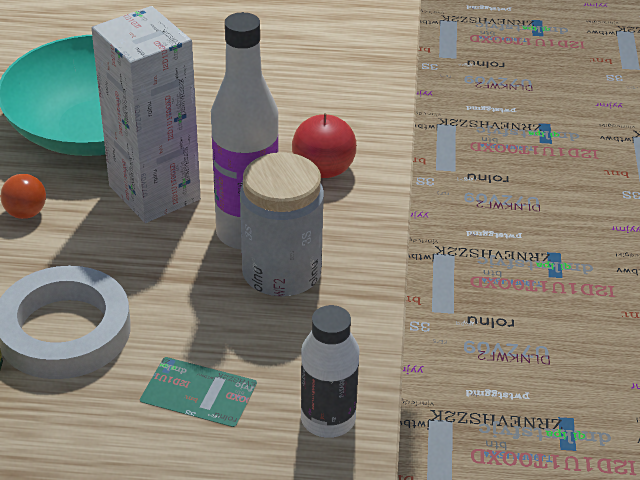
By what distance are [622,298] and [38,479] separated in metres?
1.442

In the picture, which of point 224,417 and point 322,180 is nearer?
point 224,417

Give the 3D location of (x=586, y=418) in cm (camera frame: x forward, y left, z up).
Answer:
(206.5, -41.7, -27.9)

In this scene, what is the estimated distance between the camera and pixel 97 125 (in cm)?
137.6

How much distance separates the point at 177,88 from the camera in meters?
1.194

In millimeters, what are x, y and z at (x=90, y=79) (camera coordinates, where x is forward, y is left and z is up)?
(1423, 247, 173)

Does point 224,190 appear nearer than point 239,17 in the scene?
No

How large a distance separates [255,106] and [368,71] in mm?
348

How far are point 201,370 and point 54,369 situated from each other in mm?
123

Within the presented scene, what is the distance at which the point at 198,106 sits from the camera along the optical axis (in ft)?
4.629

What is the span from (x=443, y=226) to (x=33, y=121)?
1164 mm

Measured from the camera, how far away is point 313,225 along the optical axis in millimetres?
1148

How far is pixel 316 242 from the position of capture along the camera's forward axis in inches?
45.93

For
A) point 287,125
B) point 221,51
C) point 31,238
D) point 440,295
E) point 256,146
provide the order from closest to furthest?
1. point 256,146
2. point 31,238
3. point 287,125
4. point 221,51
5. point 440,295

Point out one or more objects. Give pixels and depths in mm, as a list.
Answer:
- jar (281, 224): 1130 mm

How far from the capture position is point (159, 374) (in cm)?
112.0

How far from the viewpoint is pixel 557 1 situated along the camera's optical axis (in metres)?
2.993

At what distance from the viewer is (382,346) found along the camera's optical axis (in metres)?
1.151
